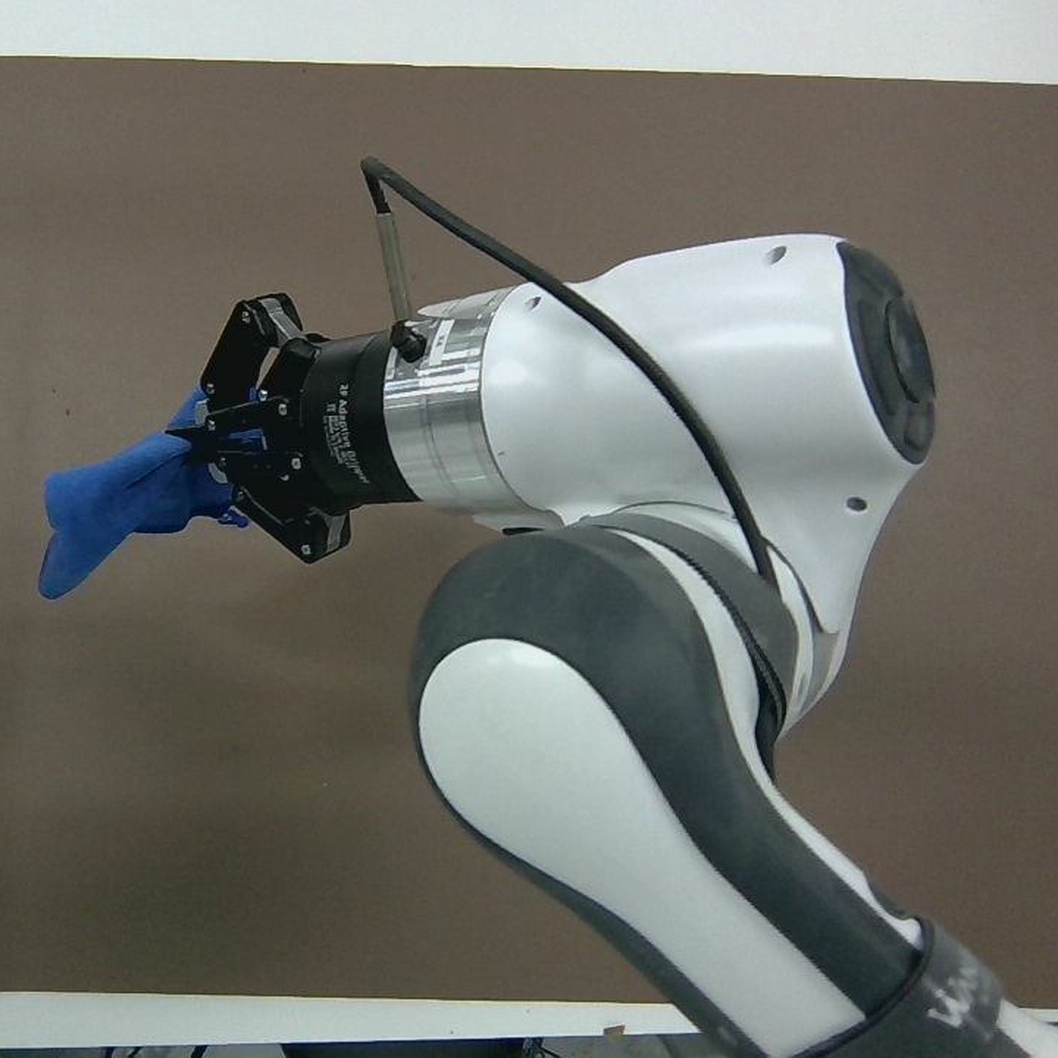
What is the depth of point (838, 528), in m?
0.315
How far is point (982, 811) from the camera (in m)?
0.836
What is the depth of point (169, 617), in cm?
84.5
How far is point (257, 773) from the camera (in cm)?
83.6
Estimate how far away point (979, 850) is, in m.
0.834
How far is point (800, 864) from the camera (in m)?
0.251
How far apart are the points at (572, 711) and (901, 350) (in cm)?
15.4
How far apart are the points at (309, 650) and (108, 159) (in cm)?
46.5
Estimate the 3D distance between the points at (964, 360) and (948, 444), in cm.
7.5
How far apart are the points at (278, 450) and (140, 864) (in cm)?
49.4
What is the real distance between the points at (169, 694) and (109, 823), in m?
0.117
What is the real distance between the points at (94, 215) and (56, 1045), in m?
0.696
